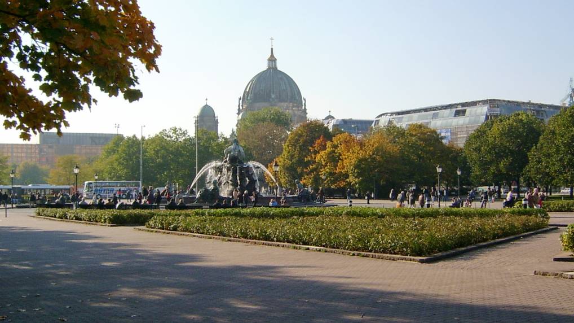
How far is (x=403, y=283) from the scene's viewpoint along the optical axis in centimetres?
1219

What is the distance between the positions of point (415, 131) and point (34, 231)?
56.3m

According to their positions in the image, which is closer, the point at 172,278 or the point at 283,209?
the point at 172,278

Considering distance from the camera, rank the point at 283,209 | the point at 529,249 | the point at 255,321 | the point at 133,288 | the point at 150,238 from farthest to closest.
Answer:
the point at 283,209, the point at 150,238, the point at 529,249, the point at 133,288, the point at 255,321

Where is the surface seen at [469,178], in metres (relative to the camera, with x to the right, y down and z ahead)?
(22.60, 2.06, 78.56)

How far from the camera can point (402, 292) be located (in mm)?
11258

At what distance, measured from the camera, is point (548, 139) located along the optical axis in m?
58.0

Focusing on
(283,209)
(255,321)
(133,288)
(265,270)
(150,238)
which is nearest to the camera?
(255,321)

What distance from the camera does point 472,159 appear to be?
236 ft

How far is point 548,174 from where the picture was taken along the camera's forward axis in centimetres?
5766

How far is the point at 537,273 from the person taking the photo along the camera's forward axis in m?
13.2

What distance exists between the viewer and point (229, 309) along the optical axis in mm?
9922

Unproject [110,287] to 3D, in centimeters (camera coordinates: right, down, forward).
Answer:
(-336, 239, 1205)

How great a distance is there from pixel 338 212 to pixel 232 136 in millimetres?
39319

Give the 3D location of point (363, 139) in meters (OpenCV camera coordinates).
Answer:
(9.50, -2.70, 78.88)

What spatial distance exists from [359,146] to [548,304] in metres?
61.4

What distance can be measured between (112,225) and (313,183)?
51696 mm

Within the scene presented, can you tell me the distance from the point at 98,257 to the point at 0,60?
747cm

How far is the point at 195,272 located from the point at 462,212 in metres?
16.6

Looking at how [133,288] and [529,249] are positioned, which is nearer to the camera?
[133,288]

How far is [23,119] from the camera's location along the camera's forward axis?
1032cm

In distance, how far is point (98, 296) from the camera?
11148mm

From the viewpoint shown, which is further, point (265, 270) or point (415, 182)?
point (415, 182)
